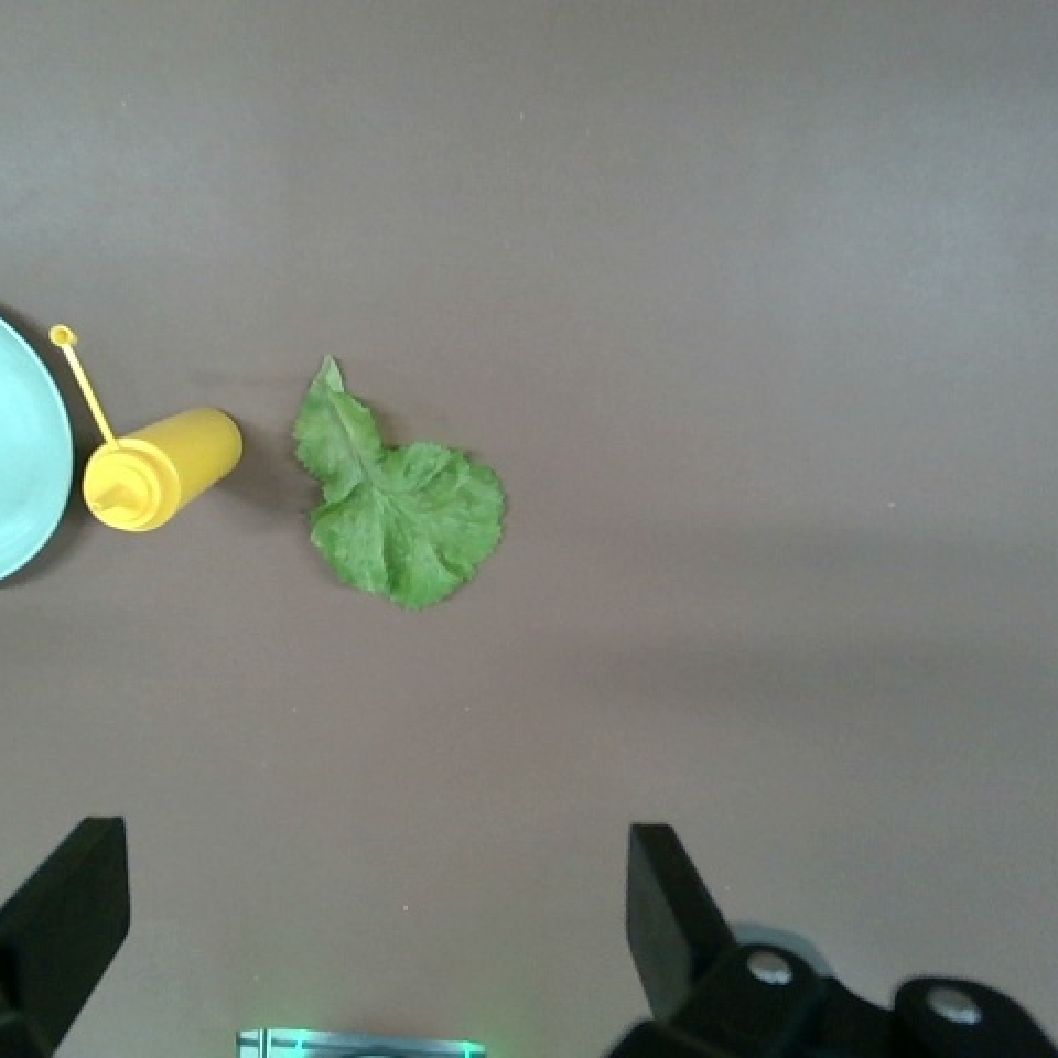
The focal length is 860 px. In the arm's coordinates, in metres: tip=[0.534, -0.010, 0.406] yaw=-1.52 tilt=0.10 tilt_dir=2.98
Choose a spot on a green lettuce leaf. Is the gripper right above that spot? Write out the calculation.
Green lettuce leaf: at (408, 516)
Where the gripper would land: (432, 493)
Gap right in the image: about -0.016 m
Gap up in the image: about -0.015 m
Image right, in the arm's axes = (cos(yaw), sin(yaw)) = (cos(-1.52), sin(-1.52)) = (0.051, -0.999)
Image up, in the arm's axes = (-sin(yaw), cos(yaw)) = (0.999, 0.051)
Move = gap right * image right + gap up * image up = -0.016 * (0.051, -0.999) + (-0.015) * (0.999, 0.051) = (-0.016, 0.015) m
Target = tip + move = (0.534, -0.010) + (-0.016, 0.015) = (0.518, 0.005) m
Length of the move = sqrt((-0.016)^2 + 0.015^2) = 0.022 m
Lined up (within 0.02 m)? 0.022 >= 0.02, so no
